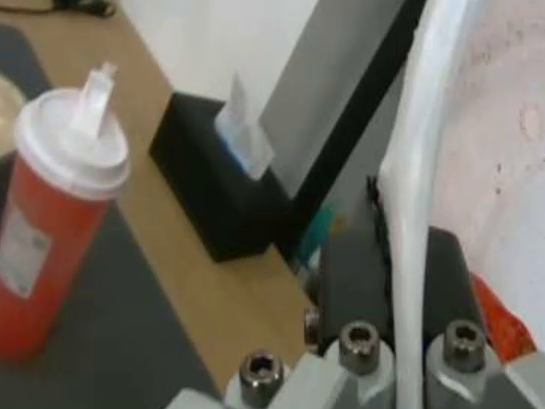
The z-distance from the camera to the point at (x=225, y=65) is 96.4 cm.
Straight-line distance, the point at (x=375, y=13) to the point at (x=302, y=9): 16.8 cm.
From the viewpoint of this photo, the point at (x=302, y=9) is 85.0 cm away.
The point at (x=132, y=35) has a depth from the camera of 108.7 cm.
